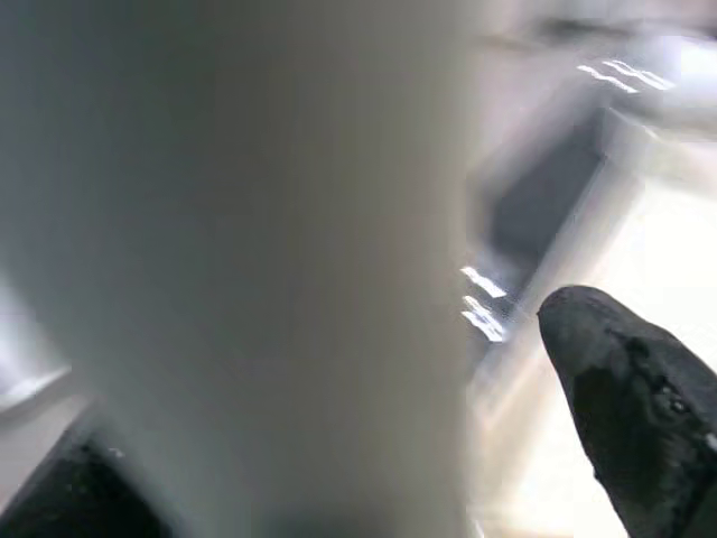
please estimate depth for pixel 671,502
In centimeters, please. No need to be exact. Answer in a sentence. Relative to the camera, pixel 671,502 sits at a depth of 7 cm.
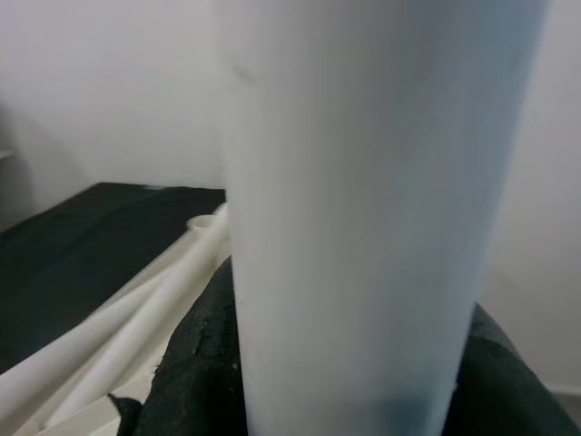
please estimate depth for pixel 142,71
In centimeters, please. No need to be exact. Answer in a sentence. Relative to the camera, pixel 142,71 sits at a depth of 76 cm.
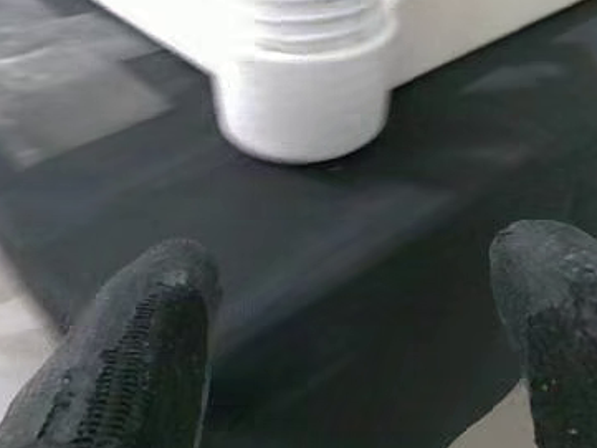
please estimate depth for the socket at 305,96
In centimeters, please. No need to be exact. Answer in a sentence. Relative to the camera, the socket at 305,96 sits at a depth of 18 cm.
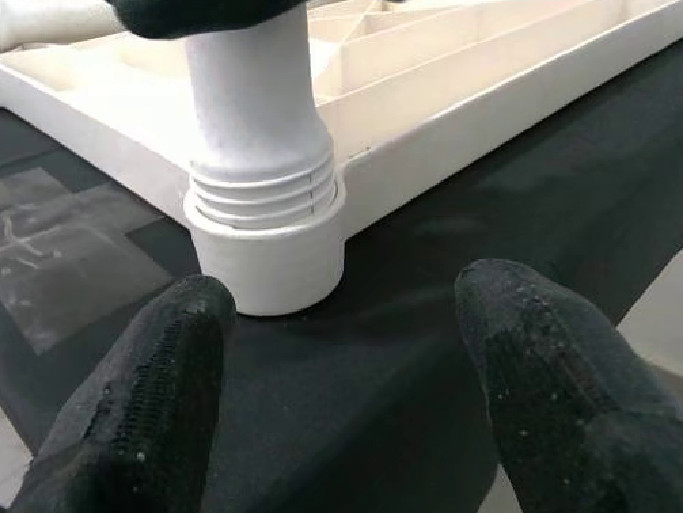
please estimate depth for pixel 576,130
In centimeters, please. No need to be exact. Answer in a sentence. Relative to the camera, pixel 576,130 sits at a depth of 30 cm.
